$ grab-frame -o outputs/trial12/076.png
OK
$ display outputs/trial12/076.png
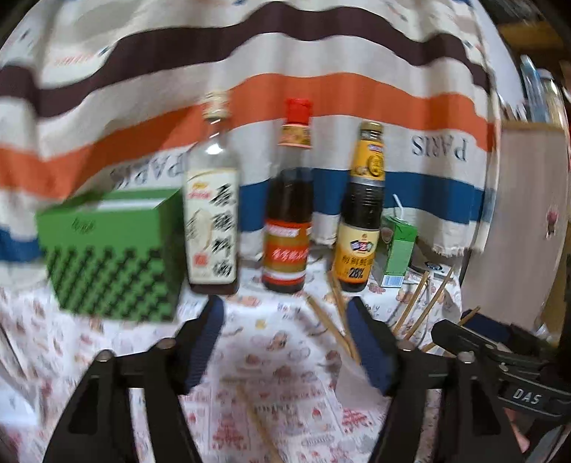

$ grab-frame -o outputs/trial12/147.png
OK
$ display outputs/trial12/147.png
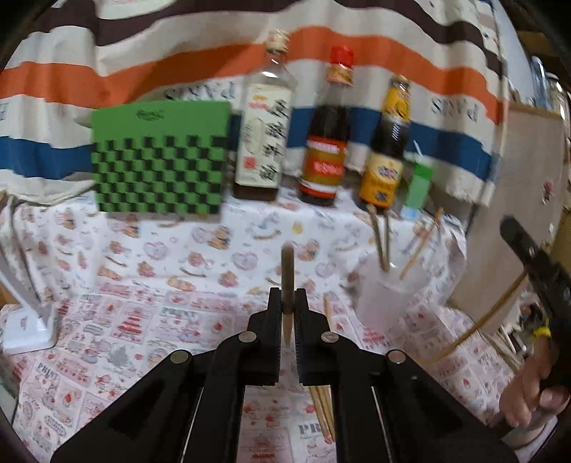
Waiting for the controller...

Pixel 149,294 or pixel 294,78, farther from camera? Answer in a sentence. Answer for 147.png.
The farther one is pixel 149,294.
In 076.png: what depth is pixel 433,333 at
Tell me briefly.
12.5 centimeters.
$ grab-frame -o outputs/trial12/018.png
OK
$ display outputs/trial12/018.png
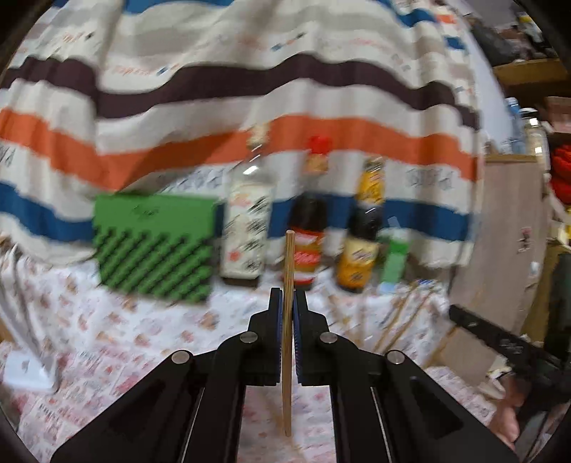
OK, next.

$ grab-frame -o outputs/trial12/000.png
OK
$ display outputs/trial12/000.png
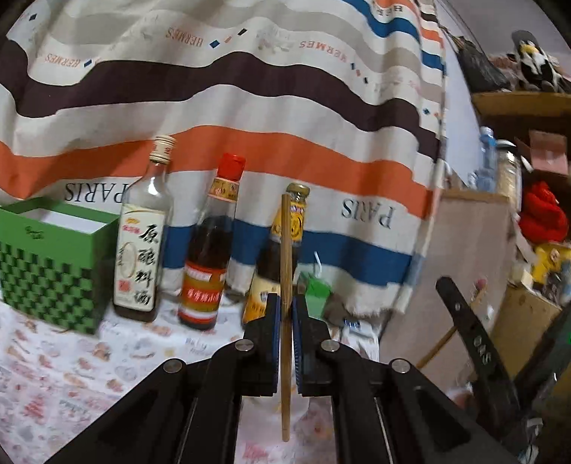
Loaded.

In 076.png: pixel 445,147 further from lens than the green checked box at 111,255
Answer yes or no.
Yes
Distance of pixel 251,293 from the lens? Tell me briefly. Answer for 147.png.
34.5 centimeters or so.
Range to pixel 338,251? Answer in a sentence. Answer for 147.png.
I'd estimate 34.2 centimeters.
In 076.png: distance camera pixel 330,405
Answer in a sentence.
That's 26.1 centimeters.
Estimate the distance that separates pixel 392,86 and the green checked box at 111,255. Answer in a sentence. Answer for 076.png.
I'd say 43.5 centimeters.
